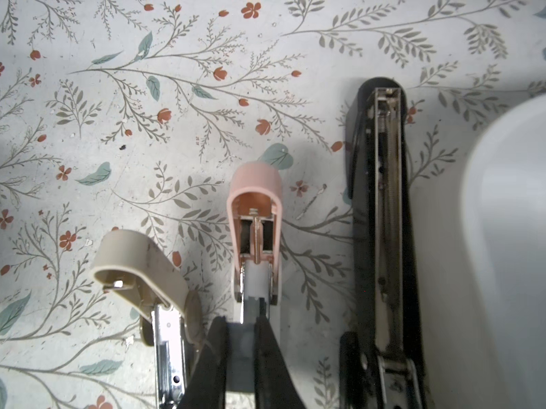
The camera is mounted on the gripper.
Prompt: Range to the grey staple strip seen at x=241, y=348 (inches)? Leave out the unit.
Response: 3.2

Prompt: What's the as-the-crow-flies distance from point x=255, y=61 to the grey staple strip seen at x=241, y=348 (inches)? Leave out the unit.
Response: 7.1

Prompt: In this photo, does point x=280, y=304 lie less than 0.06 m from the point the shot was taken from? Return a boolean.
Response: False

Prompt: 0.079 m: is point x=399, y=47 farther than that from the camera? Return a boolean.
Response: True

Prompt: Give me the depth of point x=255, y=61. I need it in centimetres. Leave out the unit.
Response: 17.6

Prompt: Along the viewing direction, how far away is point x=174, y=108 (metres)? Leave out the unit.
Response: 0.168

